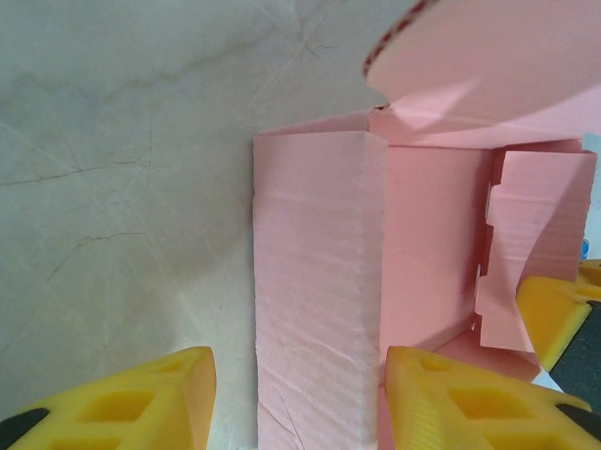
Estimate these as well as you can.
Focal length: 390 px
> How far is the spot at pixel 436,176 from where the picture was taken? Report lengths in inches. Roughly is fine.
7 in, roughly.
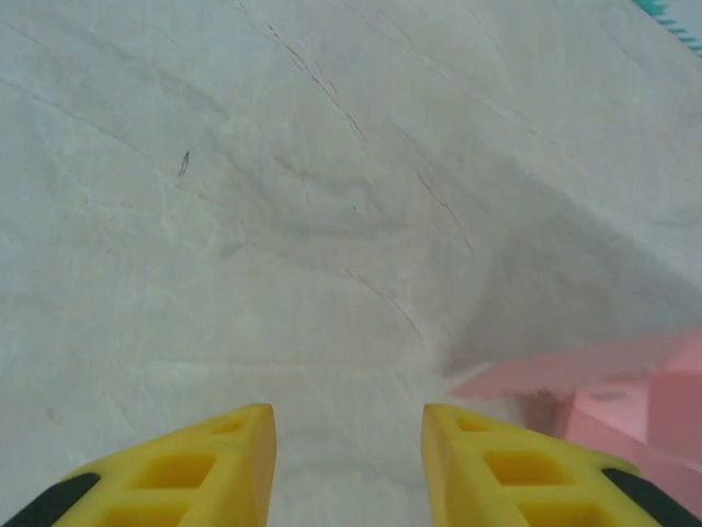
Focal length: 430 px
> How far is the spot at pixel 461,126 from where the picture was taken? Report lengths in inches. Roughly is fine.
9 in, roughly.
